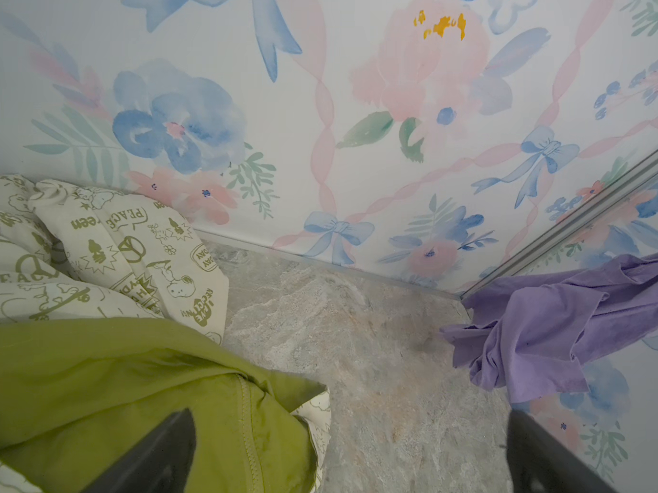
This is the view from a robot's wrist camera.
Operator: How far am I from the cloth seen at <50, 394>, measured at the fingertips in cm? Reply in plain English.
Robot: About 23.8 cm straight-line.
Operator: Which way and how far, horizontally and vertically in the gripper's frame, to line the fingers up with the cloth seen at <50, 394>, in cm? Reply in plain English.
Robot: Move 19.9 cm left and 9.4 cm down.
